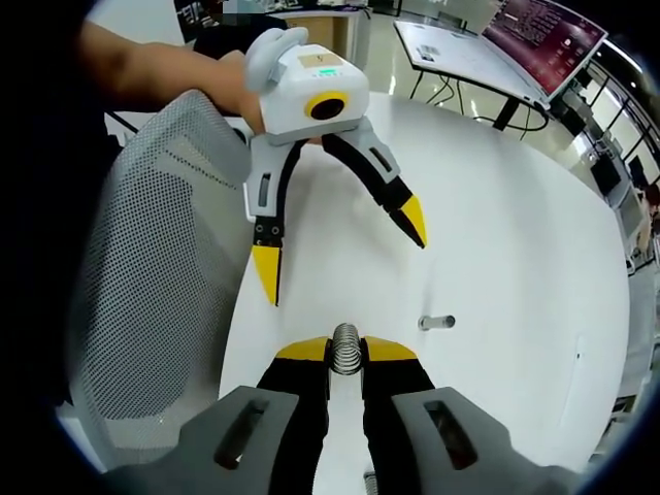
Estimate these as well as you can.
> Pixel (262,294) from pixel (196,89), distance (inches)? Reply in plain English.
A string stretched from pixel (262,294) to pixel (196,89) would measure 9.8 in.
> Is pixel (405,193) at a shallower depth than pixel (514,241)?
yes
> Please identify which of pixel (498,180) and pixel (262,294) is nearest the camera. Reply in plain English.
Of the two, pixel (498,180) and pixel (262,294), the one nearest the camera is pixel (262,294).
> At what distance from the camera does pixel (168,281) appear (inches)? Reply in plain English.
From the viewpoint of this photo, pixel (168,281) is 6.9 in away.
> Along the viewing direction, how far away is pixel (308,301) (inches)? Reply in plain English.
Relative to the camera, pixel (308,301) sits at a depth of 8.8 in.
> What's the depth to pixel (196,89) (inches)? Reply in plain English.
As far as I can tell, pixel (196,89) is 6.2 in from the camera.
